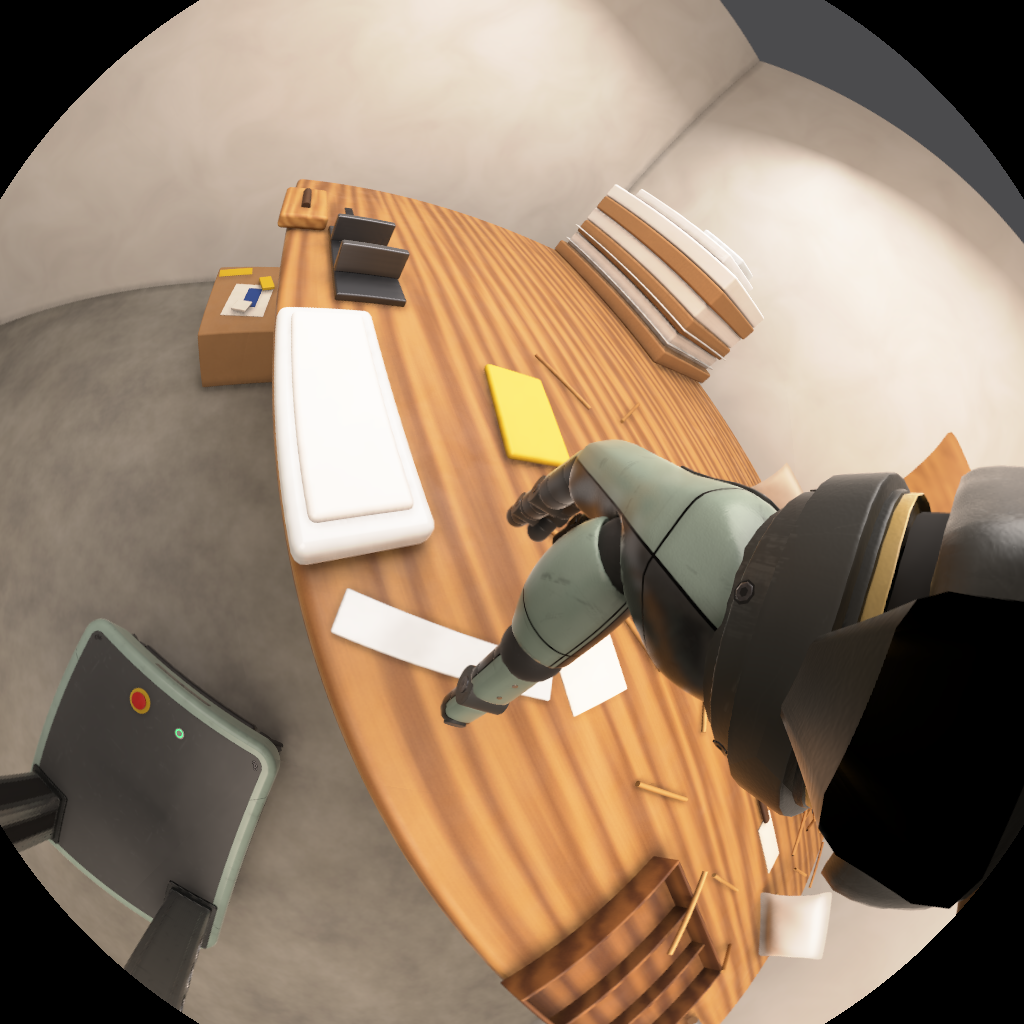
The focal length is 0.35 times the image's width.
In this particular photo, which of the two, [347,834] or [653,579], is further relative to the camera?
[347,834]

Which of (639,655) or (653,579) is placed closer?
(653,579)

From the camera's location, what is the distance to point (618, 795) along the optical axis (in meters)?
0.252

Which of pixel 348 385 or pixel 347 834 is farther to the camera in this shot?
pixel 347 834

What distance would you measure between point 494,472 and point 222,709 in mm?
774

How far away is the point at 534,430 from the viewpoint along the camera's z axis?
41.3 cm

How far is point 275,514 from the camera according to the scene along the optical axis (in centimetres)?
88.9

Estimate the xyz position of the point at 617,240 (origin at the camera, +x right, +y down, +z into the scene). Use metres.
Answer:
(0.333, -0.856, 0.882)

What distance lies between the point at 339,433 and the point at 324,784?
881 mm

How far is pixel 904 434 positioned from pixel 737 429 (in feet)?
2.619

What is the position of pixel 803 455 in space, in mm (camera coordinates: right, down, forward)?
(1231, -239, 1168)

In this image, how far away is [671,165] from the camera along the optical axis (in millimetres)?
1221

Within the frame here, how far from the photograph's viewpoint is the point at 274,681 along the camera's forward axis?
692mm

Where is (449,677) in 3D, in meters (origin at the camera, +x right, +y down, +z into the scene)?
(-0.046, 0.121, 0.242)

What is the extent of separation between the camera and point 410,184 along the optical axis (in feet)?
3.768

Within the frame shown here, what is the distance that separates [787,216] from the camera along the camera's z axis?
0.900m

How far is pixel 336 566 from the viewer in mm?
238

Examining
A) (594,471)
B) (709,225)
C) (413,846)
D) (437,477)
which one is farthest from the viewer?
(709,225)

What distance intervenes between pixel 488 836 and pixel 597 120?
2395mm

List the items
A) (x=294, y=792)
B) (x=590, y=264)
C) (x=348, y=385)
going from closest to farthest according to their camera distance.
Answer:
(x=348, y=385), (x=294, y=792), (x=590, y=264)

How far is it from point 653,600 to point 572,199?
2307 mm

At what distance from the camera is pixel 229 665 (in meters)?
0.643

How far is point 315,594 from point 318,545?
0.038 metres
